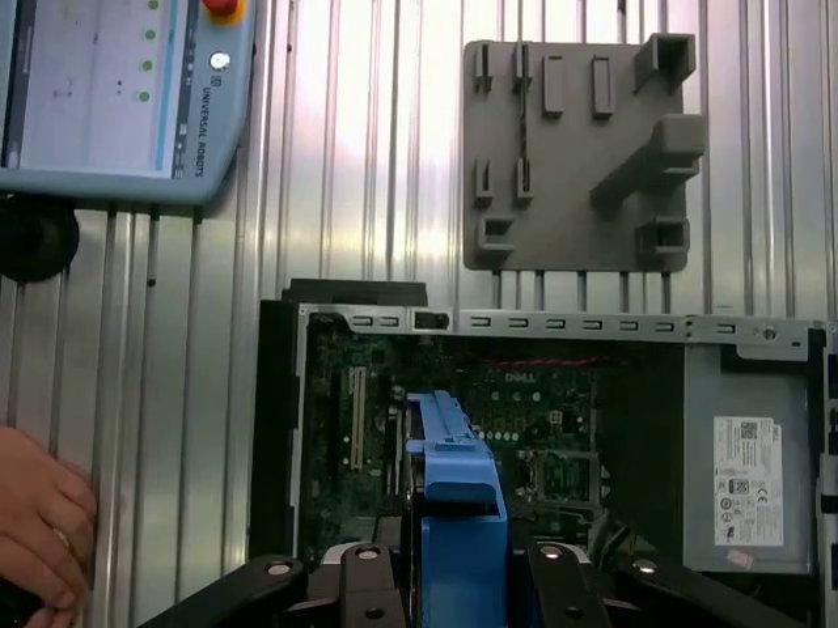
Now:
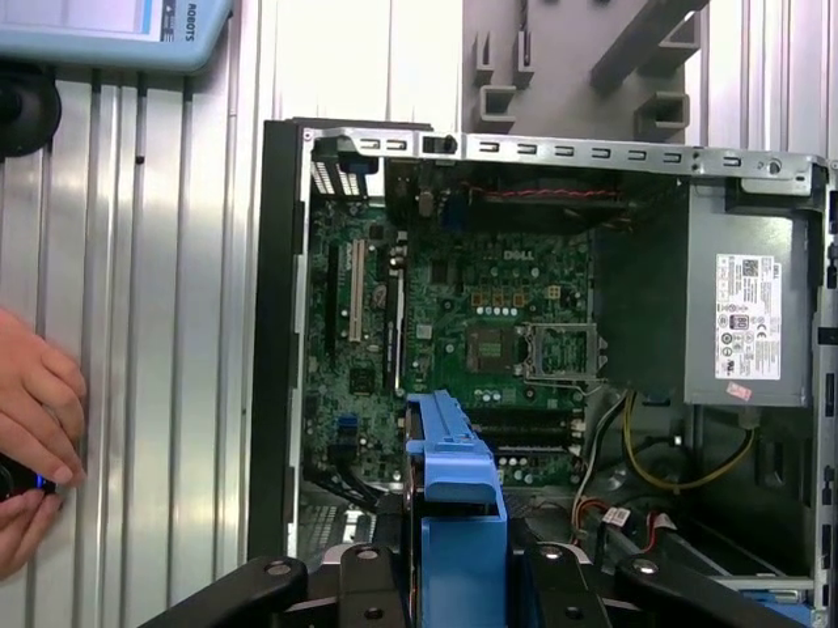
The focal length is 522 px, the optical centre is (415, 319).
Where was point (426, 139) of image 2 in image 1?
[418, 315]
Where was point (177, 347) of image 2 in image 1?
[184, 466]
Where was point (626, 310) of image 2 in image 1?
[627, 446]
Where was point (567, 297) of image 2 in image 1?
[569, 421]
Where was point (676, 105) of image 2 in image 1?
[676, 228]
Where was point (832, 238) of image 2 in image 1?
[832, 403]
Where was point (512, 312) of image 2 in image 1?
[513, 436]
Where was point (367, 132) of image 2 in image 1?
[359, 309]
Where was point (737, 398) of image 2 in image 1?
[739, 565]
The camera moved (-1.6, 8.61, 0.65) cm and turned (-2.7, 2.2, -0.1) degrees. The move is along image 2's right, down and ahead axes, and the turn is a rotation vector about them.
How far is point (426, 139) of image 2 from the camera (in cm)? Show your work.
In image 1: (418, 315)
Lens distortion: small
Corrected for the turn = (418, 315) rotated by (2.7, -2.2, 0.1) degrees = (398, 290)
Disparity in y = 290 − 139 = 151 px
Pixels from centre = 290 − 319 = -29 px
Depth = (focal length × move down − pixels from centre × move ahead) ÷ disparity = (522 × 8.61 − (-29) × 0.65) ÷ 151 = (4494.42 − (-18.85)) ÷ 151 = 4513.27 ÷ 151 = 29.9 cm
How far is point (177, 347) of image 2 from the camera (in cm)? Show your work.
In image 1: (184, 466)
Lens distortion: small
Corrected for the turn = (184, 466) rotated by (2.7, -2.2, 0.1) degrees = (162, 442)
Disparity in y = 442 − 347 = 95 px
Pixels from centre = 442 − 319 = 123 px
Depth = (focal length × move down − pixels from centre × move ahead) ÷ disparity = (522 × 8.61 − 123 × 0.65) ÷ 95 = (4494.42 − 79.95) ÷ 95 = 4414.47 ÷ 95 = 46.5 cm
